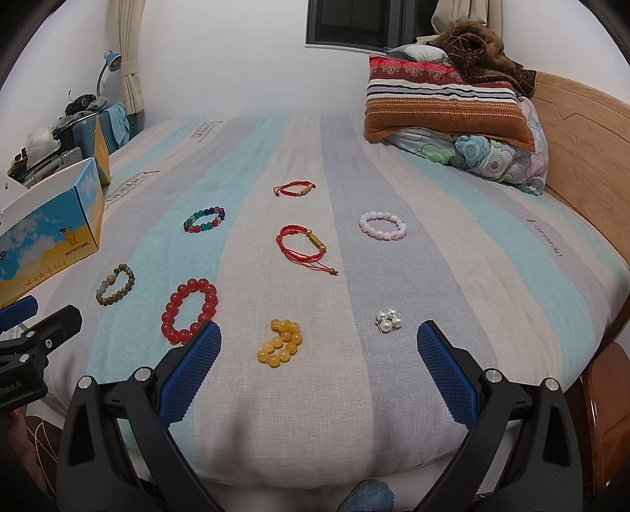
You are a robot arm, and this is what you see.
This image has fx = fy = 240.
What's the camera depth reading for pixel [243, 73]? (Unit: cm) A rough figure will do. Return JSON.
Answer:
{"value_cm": 94}
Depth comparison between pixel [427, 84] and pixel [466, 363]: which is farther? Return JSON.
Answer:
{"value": "pixel [427, 84]"}
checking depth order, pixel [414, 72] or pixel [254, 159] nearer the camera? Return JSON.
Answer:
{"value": "pixel [254, 159]"}
